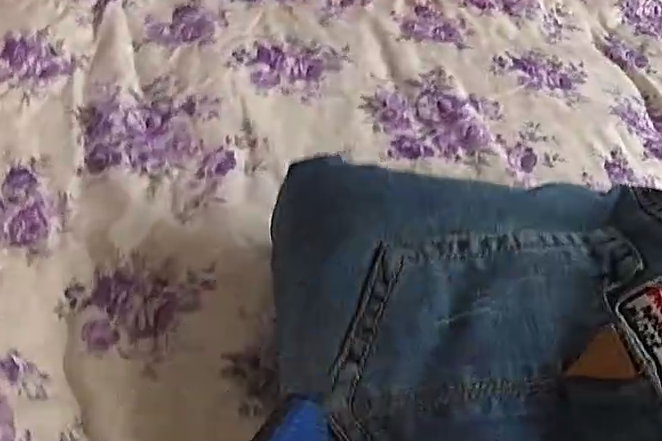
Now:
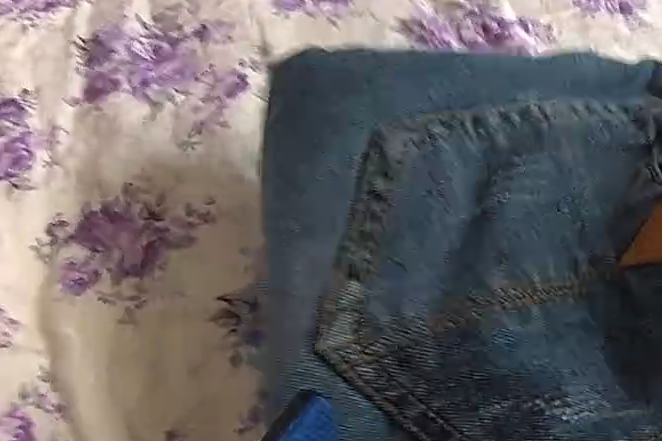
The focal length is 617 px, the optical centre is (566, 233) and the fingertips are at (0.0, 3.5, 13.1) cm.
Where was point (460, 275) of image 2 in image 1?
[439, 367]
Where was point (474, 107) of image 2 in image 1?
[461, 232]
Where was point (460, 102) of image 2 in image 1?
[449, 226]
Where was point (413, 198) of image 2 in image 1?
[406, 302]
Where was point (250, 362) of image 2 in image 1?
[256, 413]
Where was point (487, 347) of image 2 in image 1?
[454, 427]
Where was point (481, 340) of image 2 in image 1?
[450, 421]
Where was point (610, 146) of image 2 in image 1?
[568, 274]
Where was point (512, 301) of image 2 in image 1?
[477, 393]
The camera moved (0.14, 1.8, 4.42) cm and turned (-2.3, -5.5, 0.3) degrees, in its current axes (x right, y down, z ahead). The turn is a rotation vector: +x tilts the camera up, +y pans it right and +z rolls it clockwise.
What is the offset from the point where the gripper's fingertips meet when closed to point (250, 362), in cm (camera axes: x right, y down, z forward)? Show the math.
Same point in image 1: (256, 413)
Lens distortion: too large to triangulate
Depth by eye: about 16.4 cm
Right of the camera: about -9.4 cm
Down from the camera: about 3.9 cm
From the fingertips = (right, down, depth) - fingertips = (-9.4, 3.9, 16.4) - (0.0, 3.5, 13.1) = (-9.4, 0.4, 3.3) cm
If I closed now, would that point be between the fingertips? no
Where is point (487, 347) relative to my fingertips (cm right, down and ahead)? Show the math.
Same point in image 1: (454, 427)
Lens distortion: too large to triangulate
Depth by eye: about 14.7 cm
Right of the camera = (x - centre x) * depth / focal length = (487 - 566) * 14.7 / 617 = -1.9 cm
Down from the camera = (y - centre y) * depth / focal length = (347 - 233) * 14.7 / 617 = 2.7 cm
From the fingertips = (right, down, depth) - fingertips = (-1.9, 2.7, 14.7) - (0.0, 3.5, 13.1) = (-1.9, -0.8, 1.6) cm
If I closed now, would that point be between the fingertips? no
